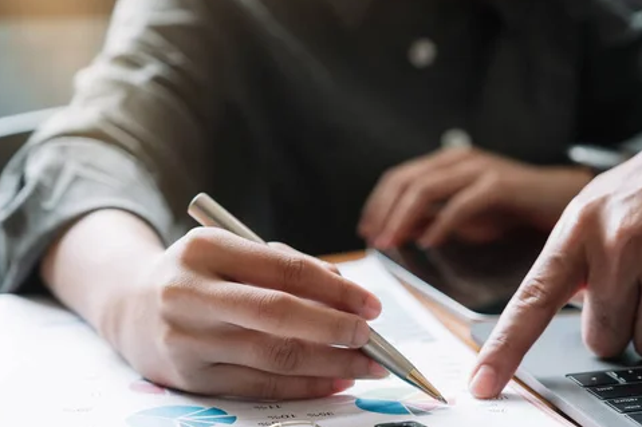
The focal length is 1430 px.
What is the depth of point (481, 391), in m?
0.661
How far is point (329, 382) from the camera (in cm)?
65.8
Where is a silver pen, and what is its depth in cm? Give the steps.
Position in the image: (371, 348)
Opposite edges: (195, 198), (446, 402)
Size in the image = sqrt((446 - 195)^2 + (402 - 198)^2) = 323 px
Physical size: about 14.8 cm
Distance = focal length * physical size / size in the image = 1430 * 14.8 / 323 = 65.5 cm
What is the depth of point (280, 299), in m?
0.638
